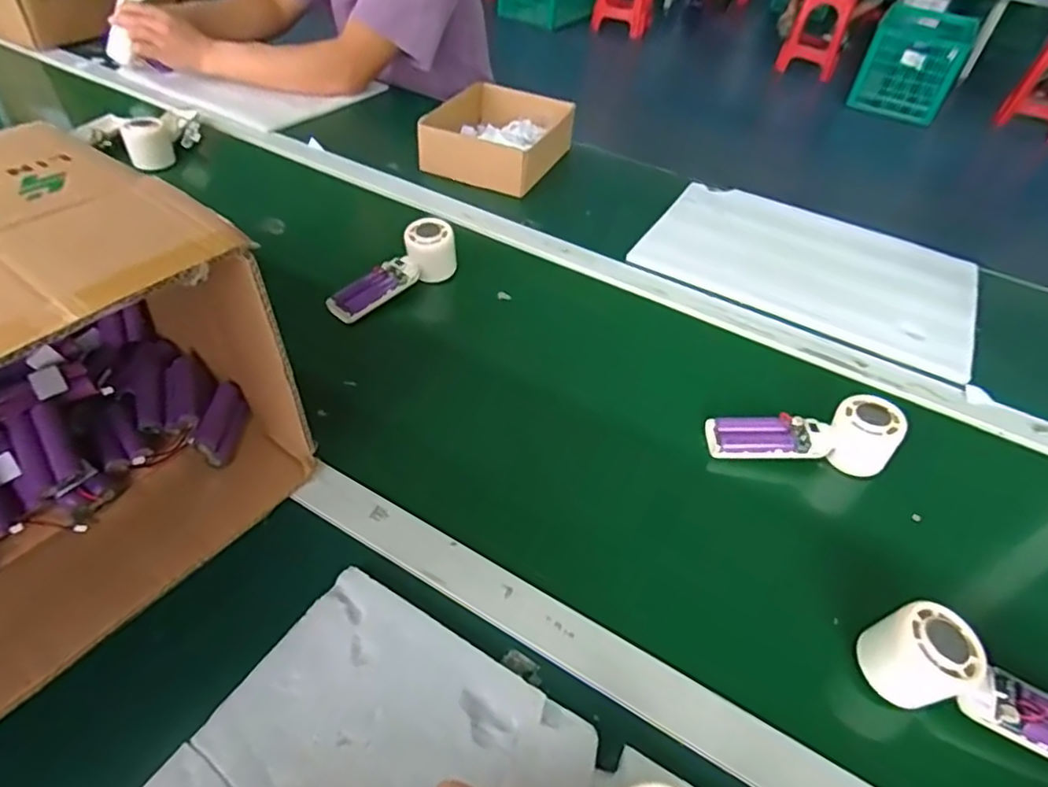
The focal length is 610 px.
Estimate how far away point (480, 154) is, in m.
0.906
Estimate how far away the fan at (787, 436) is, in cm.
56.3
